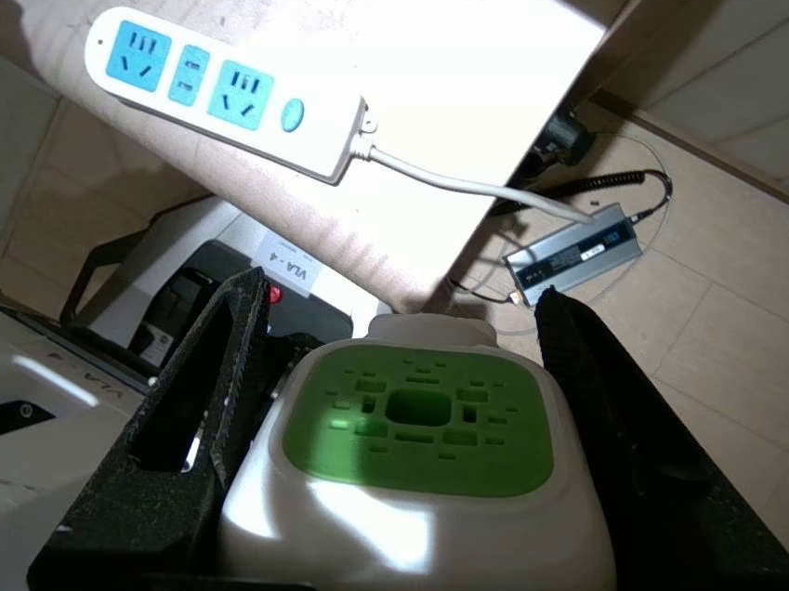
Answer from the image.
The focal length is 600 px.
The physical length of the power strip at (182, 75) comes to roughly 18.0 cm.
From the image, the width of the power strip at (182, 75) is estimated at 5.4 cm.
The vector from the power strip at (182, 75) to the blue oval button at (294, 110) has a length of 7.2 cm.
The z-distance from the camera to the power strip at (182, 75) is 36.7 cm.
